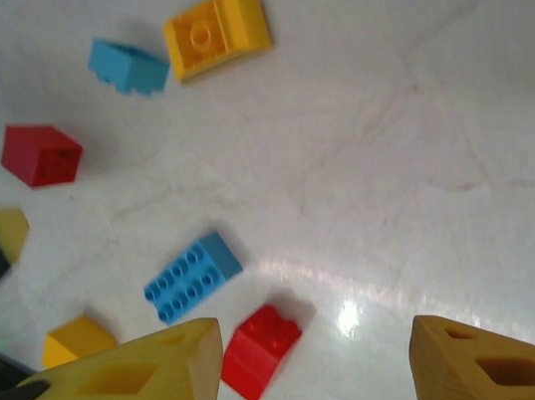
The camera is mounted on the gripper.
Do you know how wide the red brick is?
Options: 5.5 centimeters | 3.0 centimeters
3.0 centimeters
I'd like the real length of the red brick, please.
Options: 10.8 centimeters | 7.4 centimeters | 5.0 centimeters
5.0 centimeters
